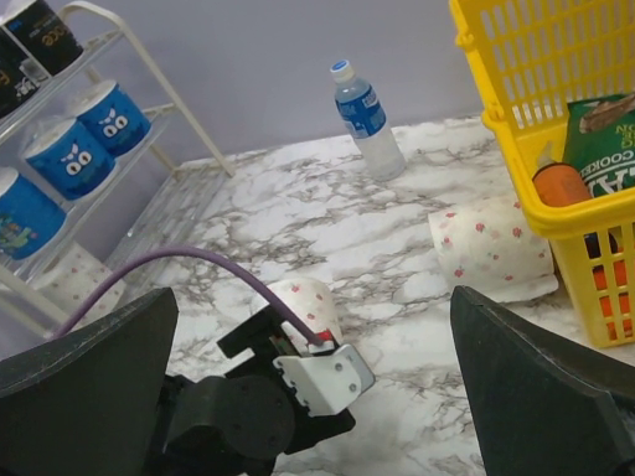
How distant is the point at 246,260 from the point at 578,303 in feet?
1.812

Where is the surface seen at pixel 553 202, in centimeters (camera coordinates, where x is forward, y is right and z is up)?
(52.6, 25.9, 3.9)

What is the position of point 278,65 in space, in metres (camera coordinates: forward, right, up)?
(0.916, -0.073, 0.326)

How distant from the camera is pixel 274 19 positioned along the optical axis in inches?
33.30

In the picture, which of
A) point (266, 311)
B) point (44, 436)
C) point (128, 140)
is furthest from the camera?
point (128, 140)

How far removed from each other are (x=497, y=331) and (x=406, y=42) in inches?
30.64

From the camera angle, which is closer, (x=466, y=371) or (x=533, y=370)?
(x=533, y=370)

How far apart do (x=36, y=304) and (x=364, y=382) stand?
0.555m

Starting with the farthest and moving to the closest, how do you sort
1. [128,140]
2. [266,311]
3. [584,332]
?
[128,140] > [584,332] > [266,311]

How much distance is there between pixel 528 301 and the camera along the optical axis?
0.555 m

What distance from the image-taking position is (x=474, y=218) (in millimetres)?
534

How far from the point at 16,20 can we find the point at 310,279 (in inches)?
23.92

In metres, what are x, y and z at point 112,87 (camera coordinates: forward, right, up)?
(0.855, -0.359, 0.264)

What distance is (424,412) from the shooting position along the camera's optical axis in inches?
20.60

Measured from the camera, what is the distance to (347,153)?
0.936 m

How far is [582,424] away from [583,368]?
14mm

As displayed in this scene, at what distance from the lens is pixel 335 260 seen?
74.5cm

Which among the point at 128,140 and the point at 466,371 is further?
the point at 128,140

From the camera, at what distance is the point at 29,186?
2.479 feet

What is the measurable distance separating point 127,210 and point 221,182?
0.227m

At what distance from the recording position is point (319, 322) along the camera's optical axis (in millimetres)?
565

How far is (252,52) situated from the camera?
91.4 centimetres

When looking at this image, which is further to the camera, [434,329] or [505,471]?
[434,329]
